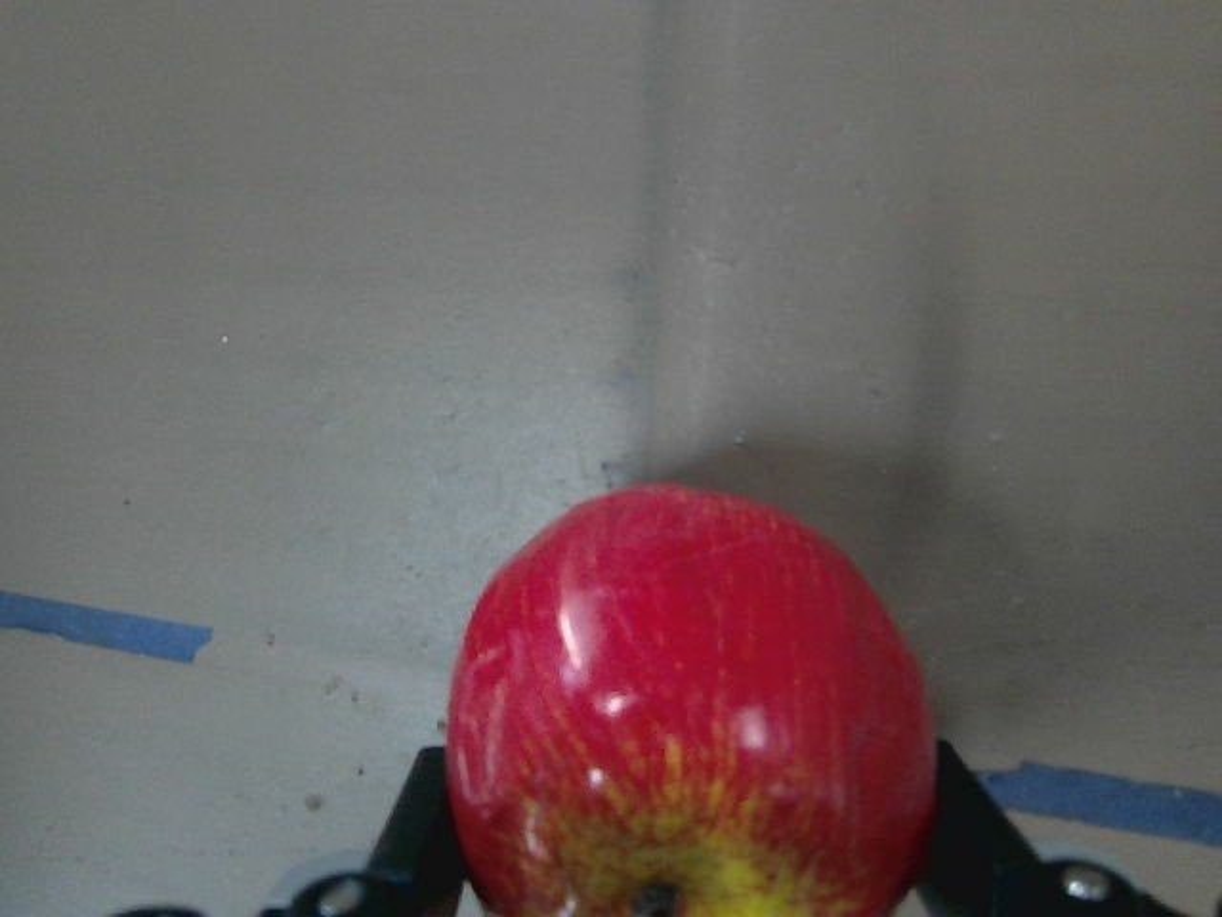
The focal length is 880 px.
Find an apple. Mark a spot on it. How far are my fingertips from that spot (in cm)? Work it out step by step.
Where the fingertips would meet: at (682, 784), depth ≈ 16.0 cm
Apple: at (688, 736), depth ≈ 11.1 cm
Ahead = object depth − fingertip depth = 11.1 − 16.0 = -4.9 cm
Right of the fingertips ≈ -0.3 cm
Down from the fingertips ≈ -2.4 cm
Distance = √(ahead² + right² + down²) = √((-4.9)² + (-0.3)² + (-2.4)²) = 5.5 cm
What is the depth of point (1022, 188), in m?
0.15
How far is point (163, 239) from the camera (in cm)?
20.5
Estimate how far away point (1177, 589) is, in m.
0.15
